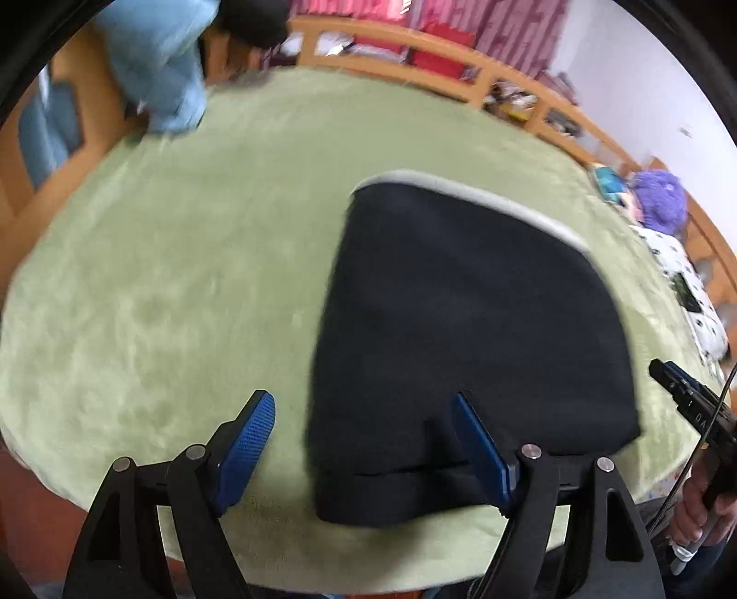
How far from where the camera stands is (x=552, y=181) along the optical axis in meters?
0.583

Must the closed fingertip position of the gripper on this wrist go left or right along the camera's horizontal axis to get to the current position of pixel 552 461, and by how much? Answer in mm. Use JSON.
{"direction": "right", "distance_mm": 56}

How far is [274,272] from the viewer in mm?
223

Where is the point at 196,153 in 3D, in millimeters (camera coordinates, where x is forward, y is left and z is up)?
(321, 256, 256)

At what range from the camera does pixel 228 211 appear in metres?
0.257

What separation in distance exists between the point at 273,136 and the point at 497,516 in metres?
0.559

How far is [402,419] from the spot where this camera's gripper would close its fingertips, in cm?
2.4

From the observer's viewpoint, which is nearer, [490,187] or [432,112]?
[490,187]

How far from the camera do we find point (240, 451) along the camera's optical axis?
7.9 centimetres

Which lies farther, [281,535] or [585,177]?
[585,177]

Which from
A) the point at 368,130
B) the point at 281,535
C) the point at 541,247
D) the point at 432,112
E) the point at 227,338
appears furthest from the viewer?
the point at 432,112

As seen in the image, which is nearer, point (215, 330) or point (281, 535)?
point (281, 535)

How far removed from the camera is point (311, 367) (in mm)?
184

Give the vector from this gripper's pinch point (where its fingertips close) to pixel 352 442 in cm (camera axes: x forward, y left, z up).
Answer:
(-0.1, 0.6, -2.4)

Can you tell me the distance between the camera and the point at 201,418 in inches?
5.80

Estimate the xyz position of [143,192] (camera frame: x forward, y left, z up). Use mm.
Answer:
(253, 285, 165)

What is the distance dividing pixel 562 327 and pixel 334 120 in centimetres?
53.5

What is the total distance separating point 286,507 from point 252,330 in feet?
0.396

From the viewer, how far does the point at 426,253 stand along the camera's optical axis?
0.206 metres

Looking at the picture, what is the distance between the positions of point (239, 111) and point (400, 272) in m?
0.573

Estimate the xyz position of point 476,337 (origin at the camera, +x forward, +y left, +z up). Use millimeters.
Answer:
(172, -71, -10)

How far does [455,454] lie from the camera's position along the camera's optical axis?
0.420 ft

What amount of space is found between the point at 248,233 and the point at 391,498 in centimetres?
24.4

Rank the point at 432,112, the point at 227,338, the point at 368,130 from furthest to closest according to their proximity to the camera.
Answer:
1. the point at 432,112
2. the point at 368,130
3. the point at 227,338

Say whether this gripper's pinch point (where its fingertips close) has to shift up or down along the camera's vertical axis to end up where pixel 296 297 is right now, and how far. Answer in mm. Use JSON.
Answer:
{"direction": "up", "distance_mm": 53}

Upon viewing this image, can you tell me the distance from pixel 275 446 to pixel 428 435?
0.291ft

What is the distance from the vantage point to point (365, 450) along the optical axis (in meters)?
0.126
